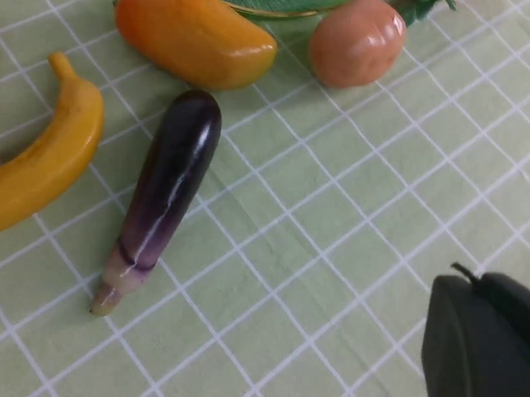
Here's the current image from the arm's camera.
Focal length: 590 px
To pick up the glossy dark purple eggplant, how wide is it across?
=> ~3.4 cm
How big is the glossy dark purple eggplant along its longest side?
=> ~14.6 cm
